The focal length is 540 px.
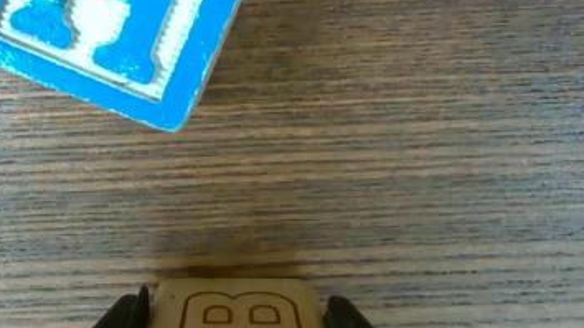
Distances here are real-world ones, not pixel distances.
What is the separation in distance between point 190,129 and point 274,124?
16 millimetres

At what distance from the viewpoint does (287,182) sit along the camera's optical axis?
0.341ft

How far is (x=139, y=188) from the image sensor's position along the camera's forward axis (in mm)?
101

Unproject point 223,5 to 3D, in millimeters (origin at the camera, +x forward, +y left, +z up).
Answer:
(67, 9, 20)

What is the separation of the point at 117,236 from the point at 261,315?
3.3cm

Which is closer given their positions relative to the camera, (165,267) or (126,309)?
(126,309)

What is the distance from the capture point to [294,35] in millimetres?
99

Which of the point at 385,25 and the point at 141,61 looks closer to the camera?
the point at 141,61

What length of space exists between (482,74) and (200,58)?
6.0 cm

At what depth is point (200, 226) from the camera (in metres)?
0.104

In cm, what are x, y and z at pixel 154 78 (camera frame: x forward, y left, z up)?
(6.8, 1.8, 1.1)

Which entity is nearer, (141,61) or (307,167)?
(141,61)

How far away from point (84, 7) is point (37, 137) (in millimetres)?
41

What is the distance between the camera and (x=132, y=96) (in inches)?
2.67

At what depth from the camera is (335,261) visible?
0.356 ft

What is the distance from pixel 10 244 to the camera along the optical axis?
10.0 centimetres

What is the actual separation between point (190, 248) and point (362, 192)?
35mm

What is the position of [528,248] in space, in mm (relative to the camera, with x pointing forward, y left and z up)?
(112, -46, -16)

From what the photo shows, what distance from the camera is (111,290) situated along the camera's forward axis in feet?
0.343

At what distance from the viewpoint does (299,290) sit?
0.330 ft

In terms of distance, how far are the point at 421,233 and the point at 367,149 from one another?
2.0cm
